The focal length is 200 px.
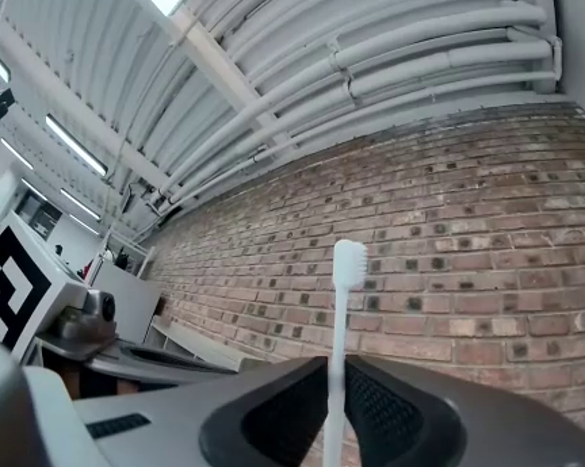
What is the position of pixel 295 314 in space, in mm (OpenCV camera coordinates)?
(5, 274, 666)

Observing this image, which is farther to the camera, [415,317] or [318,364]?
[415,317]

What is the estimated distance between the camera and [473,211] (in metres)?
0.47

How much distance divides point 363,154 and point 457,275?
75.2 cm

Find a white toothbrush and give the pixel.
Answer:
(339, 362)

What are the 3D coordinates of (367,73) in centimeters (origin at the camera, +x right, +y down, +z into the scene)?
(38.2, -93.9, 99.7)

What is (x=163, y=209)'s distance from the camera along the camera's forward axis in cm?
253.8

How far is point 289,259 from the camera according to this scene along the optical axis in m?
0.85

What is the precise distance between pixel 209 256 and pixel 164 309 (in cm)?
58.6

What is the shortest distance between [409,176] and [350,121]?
1.703 feet

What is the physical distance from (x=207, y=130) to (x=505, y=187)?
214.6cm

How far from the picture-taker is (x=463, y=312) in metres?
0.35

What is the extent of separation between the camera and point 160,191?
86.50 inches

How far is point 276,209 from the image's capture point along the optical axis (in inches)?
45.13

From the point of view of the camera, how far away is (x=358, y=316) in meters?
0.53

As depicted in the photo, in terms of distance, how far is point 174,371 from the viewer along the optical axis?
0.10m

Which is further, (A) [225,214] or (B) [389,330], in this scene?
(A) [225,214]

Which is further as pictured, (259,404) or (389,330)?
(389,330)
